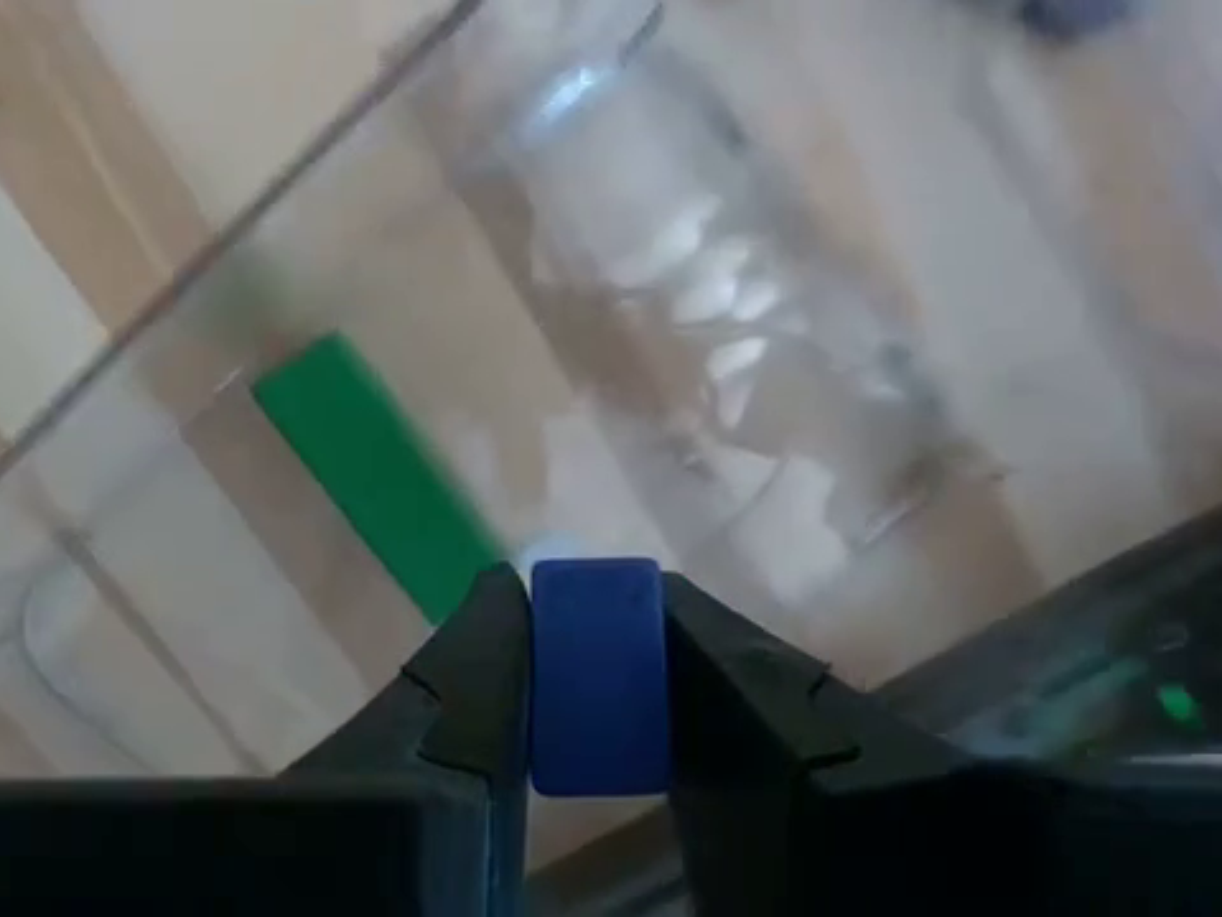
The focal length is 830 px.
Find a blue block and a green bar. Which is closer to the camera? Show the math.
Blue block: pixel (596, 742), depth ≈ 8.5 cm
Green bar: pixel (327, 403), depth ≈ 19.0 cm
Comparison: 8.5 < 19.0
Answer: blue block
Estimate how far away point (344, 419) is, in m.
0.192
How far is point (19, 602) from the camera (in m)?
0.217
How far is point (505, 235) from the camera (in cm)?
19.9
